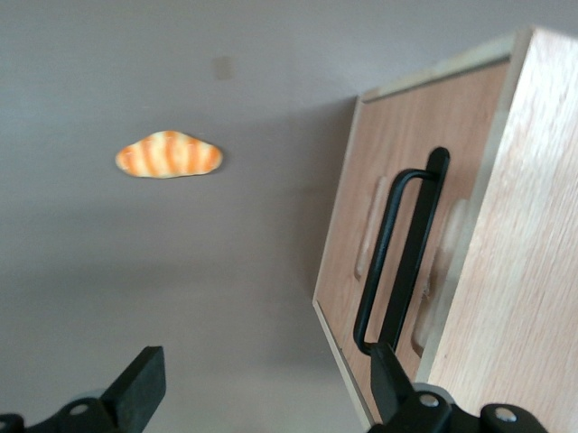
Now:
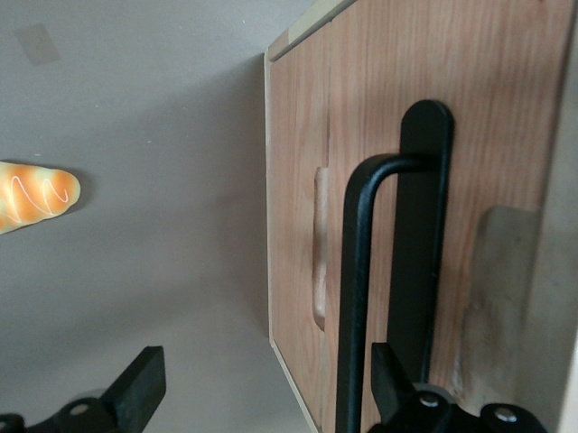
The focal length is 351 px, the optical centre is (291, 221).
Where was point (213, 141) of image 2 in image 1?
[310, 147]
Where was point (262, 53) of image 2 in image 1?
[357, 95]
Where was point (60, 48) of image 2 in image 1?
[234, 72]
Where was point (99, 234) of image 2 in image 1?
[222, 193]
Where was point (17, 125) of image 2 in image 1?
[196, 114]
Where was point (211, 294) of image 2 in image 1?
[281, 254]
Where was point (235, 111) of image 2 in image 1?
[330, 130]
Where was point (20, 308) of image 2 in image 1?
[162, 228]
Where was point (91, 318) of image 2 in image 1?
[200, 248]
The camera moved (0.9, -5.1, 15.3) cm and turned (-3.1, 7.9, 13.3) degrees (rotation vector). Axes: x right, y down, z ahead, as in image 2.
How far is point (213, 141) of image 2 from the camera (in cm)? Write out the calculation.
In image 1: (310, 147)
Lens distortion: small
Corrected for the turn = (310, 147) rotated by (3.1, -7.9, -13.3) degrees = (242, 130)
Parallax in x = 242 - 213 = 29 px
Pixels from centre = 242 - 291 = -49 px
Depth = (focal length * move right - pixels from centre * move ahead) / parallax = (351 * 0.9 - (-49) * 15.3) / 29 = (315.9 - (-749.7)) / 29 = 1065.6 / 29 = 36.7 cm
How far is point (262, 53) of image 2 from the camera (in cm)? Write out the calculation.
In image 1: (357, 95)
Lens distortion: small
Corrected for the turn = (357, 95) rotated by (3.1, -7.9, -13.3) degrees = (276, 68)
Parallax in y = 68 - 53 = 15 px
Pixels from centre = 68 - 221 = -153 px
Depth = (focal length * move down - pixels from centre * move ahead) / parallax = (351 * (-5.1) - (-153) * 15.3) / 15 = (-1790.1 - (-2340.9)) / 15 = 550.8 / 15 = 36.7 cm
